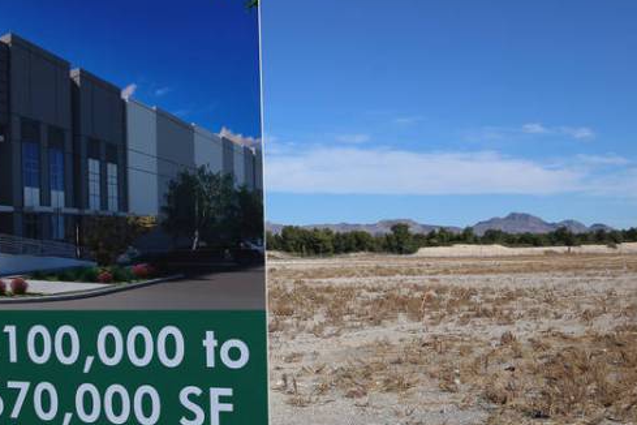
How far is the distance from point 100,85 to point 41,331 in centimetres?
85

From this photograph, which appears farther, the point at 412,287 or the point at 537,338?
the point at 412,287

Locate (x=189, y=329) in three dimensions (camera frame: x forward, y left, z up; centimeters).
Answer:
(284, 40, -37)

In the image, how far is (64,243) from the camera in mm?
3071

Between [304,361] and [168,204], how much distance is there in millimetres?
16184

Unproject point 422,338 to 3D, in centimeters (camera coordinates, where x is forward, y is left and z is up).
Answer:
(2281, -255, -311)

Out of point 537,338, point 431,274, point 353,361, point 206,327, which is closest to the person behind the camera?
point 206,327

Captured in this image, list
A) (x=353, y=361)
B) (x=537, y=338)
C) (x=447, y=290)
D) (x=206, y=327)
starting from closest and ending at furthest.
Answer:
(x=206, y=327) < (x=353, y=361) < (x=537, y=338) < (x=447, y=290)

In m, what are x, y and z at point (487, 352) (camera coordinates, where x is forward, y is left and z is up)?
(19.60, -3.54, -2.96)

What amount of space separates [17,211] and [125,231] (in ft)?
1.50

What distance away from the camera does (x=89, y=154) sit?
121 inches

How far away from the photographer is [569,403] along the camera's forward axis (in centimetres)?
1307

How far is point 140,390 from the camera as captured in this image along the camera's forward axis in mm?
2876

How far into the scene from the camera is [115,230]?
3.03 meters

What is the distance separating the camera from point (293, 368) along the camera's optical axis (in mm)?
17812

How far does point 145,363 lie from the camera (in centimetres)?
287

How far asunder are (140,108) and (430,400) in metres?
11.5

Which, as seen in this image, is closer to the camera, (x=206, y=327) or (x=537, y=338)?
(x=206, y=327)

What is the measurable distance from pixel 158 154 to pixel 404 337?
20849 mm

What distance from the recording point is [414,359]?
18.5 m

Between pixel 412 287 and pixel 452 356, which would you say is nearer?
pixel 452 356

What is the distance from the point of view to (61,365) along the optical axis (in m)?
2.95

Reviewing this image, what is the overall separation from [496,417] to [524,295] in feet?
95.9
